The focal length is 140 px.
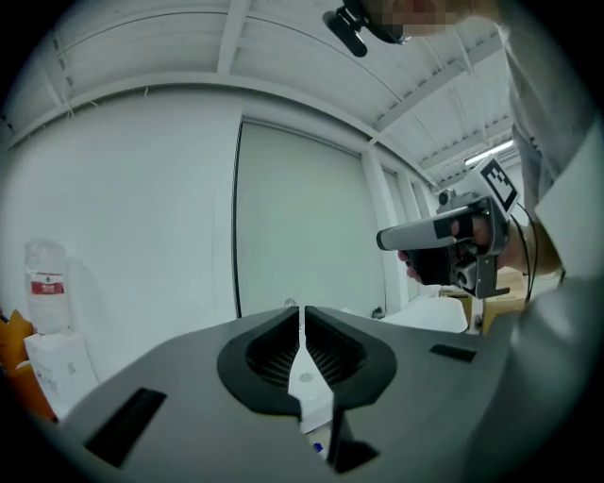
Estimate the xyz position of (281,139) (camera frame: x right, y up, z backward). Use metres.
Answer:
(-0.198, 0.999, -1.228)

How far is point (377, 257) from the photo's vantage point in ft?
4.941

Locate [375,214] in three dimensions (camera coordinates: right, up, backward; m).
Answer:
(0.919, 0.320, -1.658)

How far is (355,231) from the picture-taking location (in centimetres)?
140.0

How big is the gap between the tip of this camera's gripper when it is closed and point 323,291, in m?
1.041

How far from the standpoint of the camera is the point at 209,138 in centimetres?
74.6

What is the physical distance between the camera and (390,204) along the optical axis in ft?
5.325

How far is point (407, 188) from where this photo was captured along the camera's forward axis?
216.9cm

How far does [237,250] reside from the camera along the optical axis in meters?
0.854

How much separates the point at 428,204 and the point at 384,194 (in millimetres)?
2183

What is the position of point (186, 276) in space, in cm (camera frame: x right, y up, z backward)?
(-56.7, -18.2, -57.8)

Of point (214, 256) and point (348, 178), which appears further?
point (348, 178)

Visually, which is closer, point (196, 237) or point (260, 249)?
point (196, 237)

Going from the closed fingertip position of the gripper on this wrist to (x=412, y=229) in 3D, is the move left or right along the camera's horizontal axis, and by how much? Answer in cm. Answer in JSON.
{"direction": "right", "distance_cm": 10.6}

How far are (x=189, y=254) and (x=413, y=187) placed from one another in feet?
13.320

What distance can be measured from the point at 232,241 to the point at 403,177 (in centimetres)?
295.7

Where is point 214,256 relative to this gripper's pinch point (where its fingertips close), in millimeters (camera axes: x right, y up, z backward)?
(-453, -29, -550)

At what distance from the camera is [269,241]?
0.966 metres

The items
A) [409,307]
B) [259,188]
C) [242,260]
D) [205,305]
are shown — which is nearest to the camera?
[205,305]

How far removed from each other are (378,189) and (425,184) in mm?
2732

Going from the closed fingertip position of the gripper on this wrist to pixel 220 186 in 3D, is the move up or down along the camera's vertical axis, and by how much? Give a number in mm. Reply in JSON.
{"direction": "up", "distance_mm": 368}

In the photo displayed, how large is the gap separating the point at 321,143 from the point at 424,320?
203.1cm

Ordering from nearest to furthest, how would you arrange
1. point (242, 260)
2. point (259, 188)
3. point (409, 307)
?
point (242, 260)
point (259, 188)
point (409, 307)

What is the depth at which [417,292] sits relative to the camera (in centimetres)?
185.9

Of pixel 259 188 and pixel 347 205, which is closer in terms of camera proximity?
pixel 259 188

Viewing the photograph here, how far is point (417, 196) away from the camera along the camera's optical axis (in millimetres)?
2681

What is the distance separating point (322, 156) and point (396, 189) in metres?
1.679
